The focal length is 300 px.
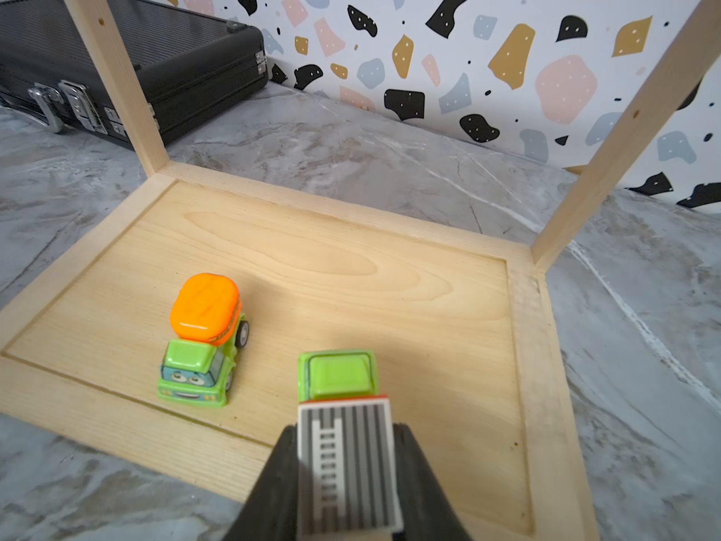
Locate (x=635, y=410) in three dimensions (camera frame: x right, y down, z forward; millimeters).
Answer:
(156, 74, 180)

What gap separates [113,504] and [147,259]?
11.9 centimetres

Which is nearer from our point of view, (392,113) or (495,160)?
(495,160)

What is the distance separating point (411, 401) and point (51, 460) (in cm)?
17.1

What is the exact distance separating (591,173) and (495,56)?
236 millimetres

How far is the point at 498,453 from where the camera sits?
13.9 centimetres

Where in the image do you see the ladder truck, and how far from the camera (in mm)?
(337, 374), 94 mm

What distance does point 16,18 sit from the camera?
0.310 meters

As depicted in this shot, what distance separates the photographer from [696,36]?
0.125 metres

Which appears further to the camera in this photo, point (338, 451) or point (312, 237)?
point (312, 237)

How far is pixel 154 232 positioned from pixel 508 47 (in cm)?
37.9

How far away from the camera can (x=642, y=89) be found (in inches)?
5.74

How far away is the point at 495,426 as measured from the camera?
0.479 ft

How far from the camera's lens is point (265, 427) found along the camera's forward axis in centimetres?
13.5

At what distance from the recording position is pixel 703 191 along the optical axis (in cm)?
33.6

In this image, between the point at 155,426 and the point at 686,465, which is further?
the point at 686,465

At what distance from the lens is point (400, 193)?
0.286 meters

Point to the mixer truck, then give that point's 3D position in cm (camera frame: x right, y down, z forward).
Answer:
[202, 337], at (-6.7, 2.6, 12.5)

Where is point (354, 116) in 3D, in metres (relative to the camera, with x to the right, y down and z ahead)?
(-0.009, -0.176, 0.371)
